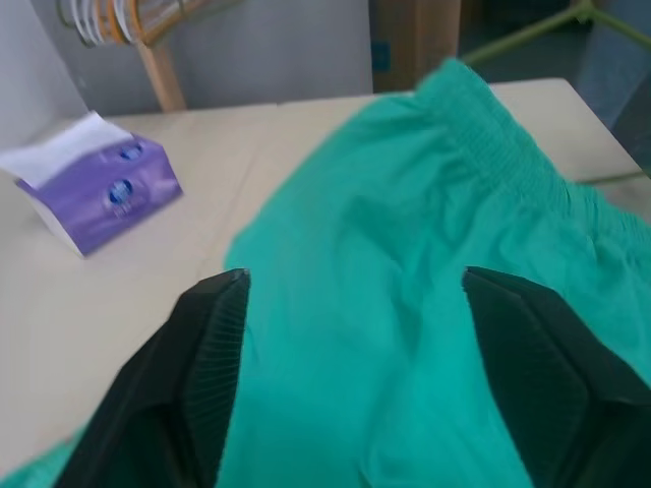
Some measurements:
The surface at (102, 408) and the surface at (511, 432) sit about 7.5 centimetres from each other.
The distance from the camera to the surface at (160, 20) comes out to 49.5 centimetres.
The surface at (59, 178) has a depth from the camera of 36.0 centimetres.
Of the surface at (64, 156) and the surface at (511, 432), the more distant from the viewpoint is the surface at (64, 156).
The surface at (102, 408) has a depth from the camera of 6.2 centimetres.
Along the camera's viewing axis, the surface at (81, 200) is 35.5 centimetres out.
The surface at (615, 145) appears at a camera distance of 38.6 centimetres.
